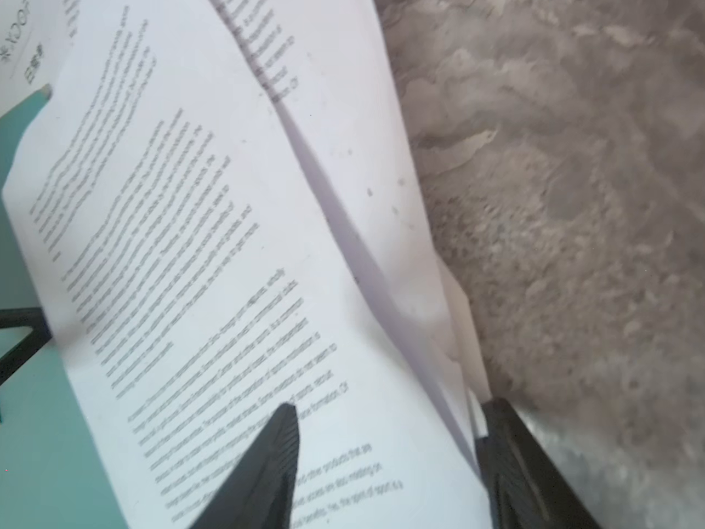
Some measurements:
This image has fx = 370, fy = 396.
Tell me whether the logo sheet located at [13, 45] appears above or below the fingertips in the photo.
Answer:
above
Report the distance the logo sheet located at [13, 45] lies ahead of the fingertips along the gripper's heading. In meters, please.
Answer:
0.179 m
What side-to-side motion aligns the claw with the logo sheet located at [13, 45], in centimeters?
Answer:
21.8 cm left
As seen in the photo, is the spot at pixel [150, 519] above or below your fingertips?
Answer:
below
